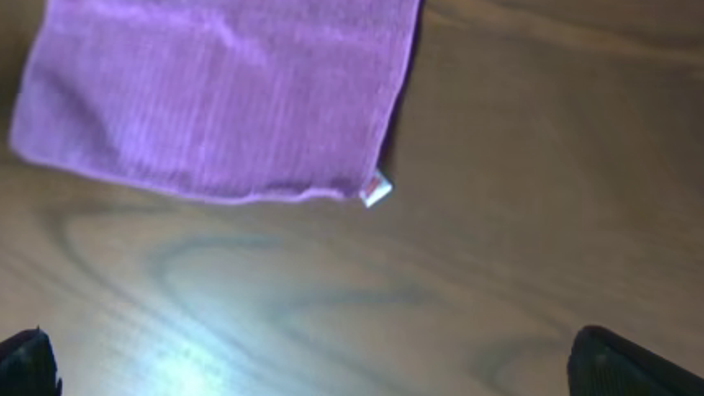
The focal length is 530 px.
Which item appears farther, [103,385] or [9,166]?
[9,166]

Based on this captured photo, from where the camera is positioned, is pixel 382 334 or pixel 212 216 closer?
pixel 382 334

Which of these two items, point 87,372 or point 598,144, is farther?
point 87,372

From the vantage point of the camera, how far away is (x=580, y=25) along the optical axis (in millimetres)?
357

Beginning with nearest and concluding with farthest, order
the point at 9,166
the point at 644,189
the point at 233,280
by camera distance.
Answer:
the point at 644,189 < the point at 233,280 < the point at 9,166

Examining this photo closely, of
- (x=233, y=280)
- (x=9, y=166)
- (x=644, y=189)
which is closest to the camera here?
(x=644, y=189)

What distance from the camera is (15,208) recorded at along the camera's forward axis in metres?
0.404

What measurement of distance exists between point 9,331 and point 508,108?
405 mm

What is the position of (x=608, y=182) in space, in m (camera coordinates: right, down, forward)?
(0.158, -0.010, 0.345)

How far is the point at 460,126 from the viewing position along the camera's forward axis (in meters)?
0.361

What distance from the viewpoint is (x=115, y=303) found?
382mm

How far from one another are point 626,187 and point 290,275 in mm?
221

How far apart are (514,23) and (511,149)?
3.41 inches

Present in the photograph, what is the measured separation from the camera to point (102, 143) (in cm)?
39.5

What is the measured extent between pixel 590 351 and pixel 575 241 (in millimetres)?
268

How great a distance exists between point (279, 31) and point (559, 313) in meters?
0.267

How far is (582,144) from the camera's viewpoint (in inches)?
13.74

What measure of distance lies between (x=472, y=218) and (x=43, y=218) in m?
0.324

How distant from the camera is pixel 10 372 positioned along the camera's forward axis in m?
0.078

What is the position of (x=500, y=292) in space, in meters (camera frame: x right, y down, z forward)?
(0.092, 0.059, 0.347)

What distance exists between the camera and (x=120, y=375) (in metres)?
0.376

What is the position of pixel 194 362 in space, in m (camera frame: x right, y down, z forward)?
(-0.112, 0.116, 0.370)

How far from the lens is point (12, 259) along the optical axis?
0.399m
